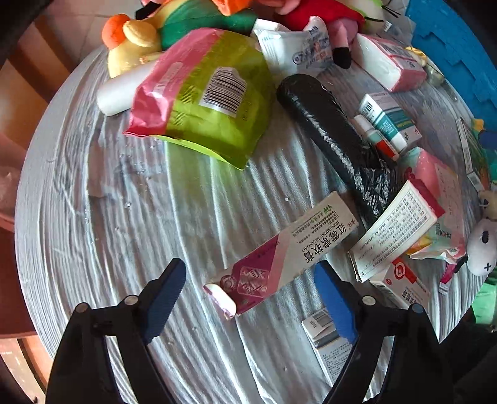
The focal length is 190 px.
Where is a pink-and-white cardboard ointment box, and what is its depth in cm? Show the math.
Location: (292, 251)
Edge pixels: (269, 239), (296, 277)
Size in the image = sqrt((296 - 269)^2 + (277 - 239)^2) = 47 px
Real size ≈ 2.8 cm
Distance = focal length * real size / size in the image = 190 * 2.8 / 47 = 11.3 cm
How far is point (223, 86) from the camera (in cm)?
10.9
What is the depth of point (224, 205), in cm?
13.7
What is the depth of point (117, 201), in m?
0.143
